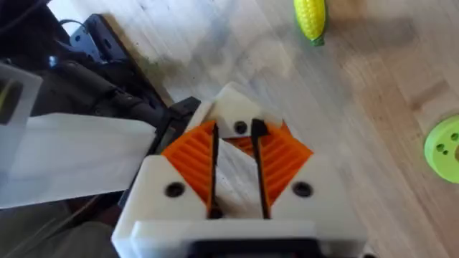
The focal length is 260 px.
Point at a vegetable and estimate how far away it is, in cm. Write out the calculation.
Location: (309, 17)
Opposite edges: (297, 22), (325, 22)
Span in pixels = 325 − 297 = 28 px
True span ≈ 3.2 cm
Distance = focal length × true span ÷ span in pixels = 260 × 3.2 ÷ 28 = 29.7 cm
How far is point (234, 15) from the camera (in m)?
0.354
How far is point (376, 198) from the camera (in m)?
0.376
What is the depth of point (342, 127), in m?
0.362
